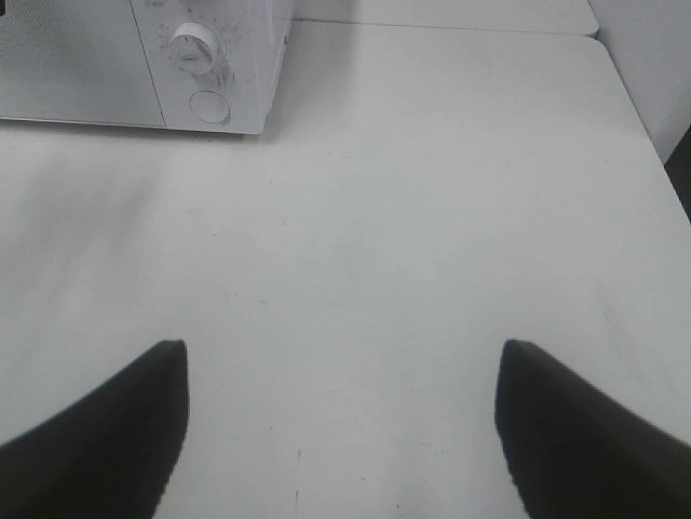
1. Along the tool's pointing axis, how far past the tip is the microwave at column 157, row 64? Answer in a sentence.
Looking down the gripper's axis, the fingertips are behind the microwave at column 157, row 64 by 38.9 cm.
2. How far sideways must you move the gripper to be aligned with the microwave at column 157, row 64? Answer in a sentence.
The sideways correction needed to align the end effector with the microwave at column 157, row 64 is 15.3 cm to the left.
